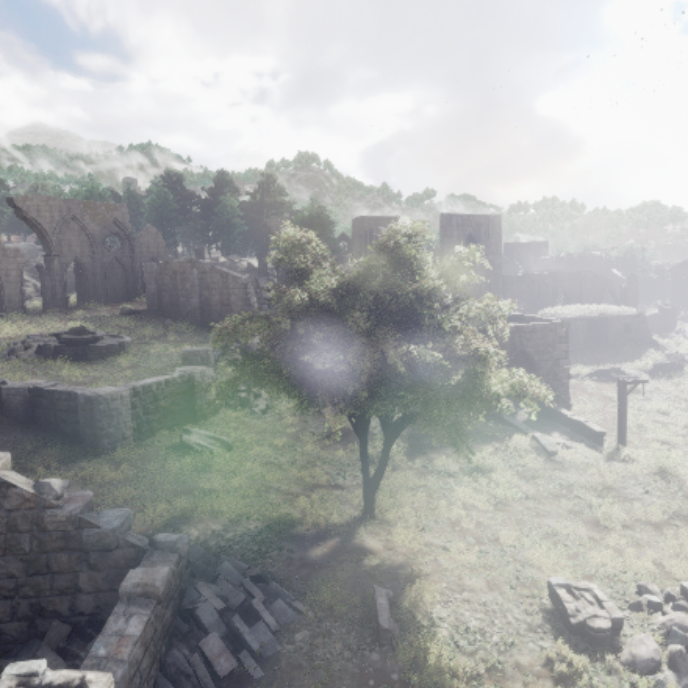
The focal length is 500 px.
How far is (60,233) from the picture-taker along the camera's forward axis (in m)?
46.8

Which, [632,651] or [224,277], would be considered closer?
[632,651]

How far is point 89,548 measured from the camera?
11.5 meters

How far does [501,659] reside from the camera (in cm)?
1147

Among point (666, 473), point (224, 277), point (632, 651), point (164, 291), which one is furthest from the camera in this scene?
point (164, 291)

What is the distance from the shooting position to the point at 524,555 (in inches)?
605

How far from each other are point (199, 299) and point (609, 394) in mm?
33383

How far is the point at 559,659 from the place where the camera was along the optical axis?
37.7ft

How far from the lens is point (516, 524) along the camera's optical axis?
676 inches

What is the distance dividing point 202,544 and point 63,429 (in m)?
10.7

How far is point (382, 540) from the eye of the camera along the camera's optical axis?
1594 cm

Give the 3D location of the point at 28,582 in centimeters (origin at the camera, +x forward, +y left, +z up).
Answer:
(1167, 647, -491)

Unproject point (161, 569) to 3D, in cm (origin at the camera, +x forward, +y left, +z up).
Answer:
(1085, 355, -447)

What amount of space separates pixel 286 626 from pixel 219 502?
232 inches

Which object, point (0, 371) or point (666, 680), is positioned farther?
point (0, 371)

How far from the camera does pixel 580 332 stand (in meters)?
40.4

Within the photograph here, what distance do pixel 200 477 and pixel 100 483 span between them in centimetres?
327

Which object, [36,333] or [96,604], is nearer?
[96,604]

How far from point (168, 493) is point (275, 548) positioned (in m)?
5.40

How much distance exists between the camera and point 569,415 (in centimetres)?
2497

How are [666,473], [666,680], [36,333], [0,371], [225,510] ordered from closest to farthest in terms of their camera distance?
[666,680], [225,510], [666,473], [0,371], [36,333]

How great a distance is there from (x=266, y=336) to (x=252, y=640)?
713 cm

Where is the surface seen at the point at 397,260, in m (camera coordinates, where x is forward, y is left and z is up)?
(14.53, -1.65, 2.50)
